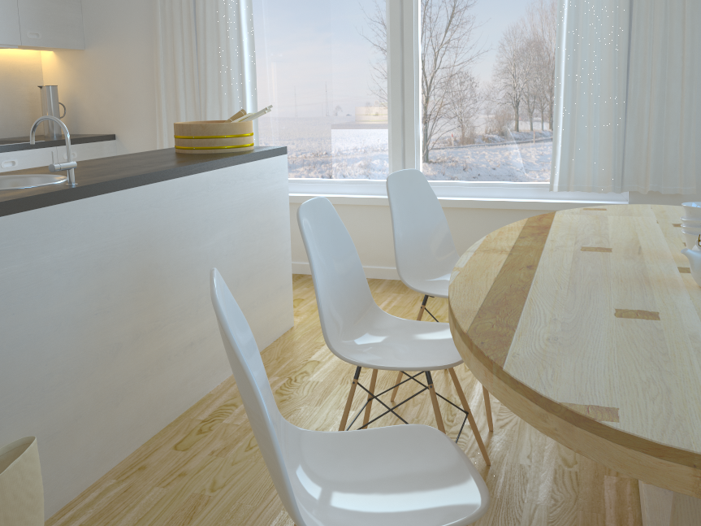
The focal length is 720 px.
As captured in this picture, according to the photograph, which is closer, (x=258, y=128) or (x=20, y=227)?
(x=20, y=227)

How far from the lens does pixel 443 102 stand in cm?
443

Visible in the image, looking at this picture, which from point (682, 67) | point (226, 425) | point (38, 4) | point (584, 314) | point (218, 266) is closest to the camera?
point (584, 314)

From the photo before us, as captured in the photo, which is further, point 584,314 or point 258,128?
point 258,128

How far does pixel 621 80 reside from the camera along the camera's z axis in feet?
12.7

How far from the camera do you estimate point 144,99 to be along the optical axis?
5.01 metres

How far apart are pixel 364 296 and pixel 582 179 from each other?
2205 millimetres

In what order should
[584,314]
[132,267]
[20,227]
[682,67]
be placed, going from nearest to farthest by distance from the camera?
[584,314] → [20,227] → [132,267] → [682,67]

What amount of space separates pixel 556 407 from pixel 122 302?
1697mm

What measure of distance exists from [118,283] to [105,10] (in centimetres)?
326

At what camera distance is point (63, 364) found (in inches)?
87.0

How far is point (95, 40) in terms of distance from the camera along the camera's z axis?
503cm

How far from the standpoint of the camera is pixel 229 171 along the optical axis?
10.1 feet

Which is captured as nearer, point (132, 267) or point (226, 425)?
point (132, 267)

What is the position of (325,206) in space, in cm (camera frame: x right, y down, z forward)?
(-8, -18, 225)

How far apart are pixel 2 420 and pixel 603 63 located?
3386 millimetres

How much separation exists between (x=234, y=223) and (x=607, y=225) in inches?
61.2

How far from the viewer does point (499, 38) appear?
4226 mm

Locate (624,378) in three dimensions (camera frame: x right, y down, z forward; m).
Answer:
(0.47, 0.20, 1.23)

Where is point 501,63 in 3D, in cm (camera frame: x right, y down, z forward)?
(92, -121, 426)

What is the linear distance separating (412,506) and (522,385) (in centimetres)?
34

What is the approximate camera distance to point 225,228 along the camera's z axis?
10.1 feet

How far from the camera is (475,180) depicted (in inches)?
176
